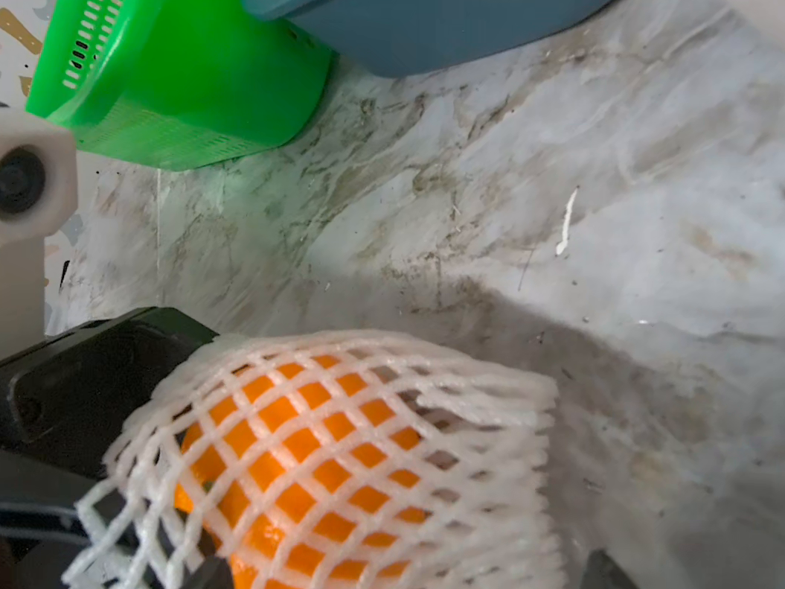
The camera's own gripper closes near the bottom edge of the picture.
Is it a move to the right to line the TCP up with the round orange at (321, 472)? Answer yes or no.
=> no
What up/down adjustment of the end effector, in its own frame, centers it on the round orange at (321, 472)? Roughly is fine. Write numbers in words.
=> one centimetre up
